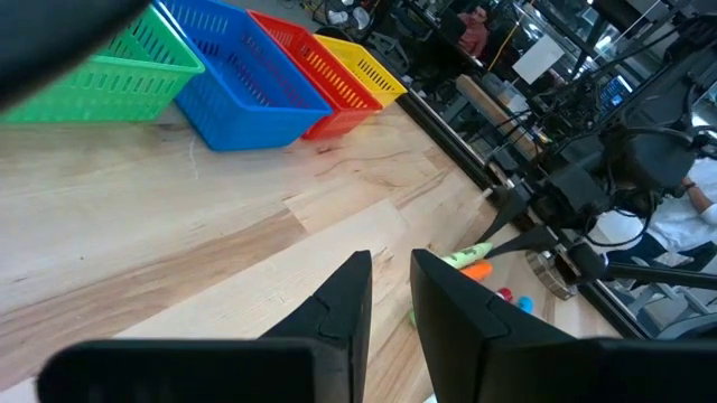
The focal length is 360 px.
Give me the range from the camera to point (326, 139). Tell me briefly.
Looks like 42.3cm.
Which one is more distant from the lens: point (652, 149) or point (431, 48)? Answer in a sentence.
Point (431, 48), it's more distant.
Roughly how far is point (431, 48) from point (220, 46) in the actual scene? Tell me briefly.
Somewhere around 404.0cm.
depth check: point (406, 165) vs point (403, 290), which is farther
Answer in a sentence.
The farther one is point (406, 165).
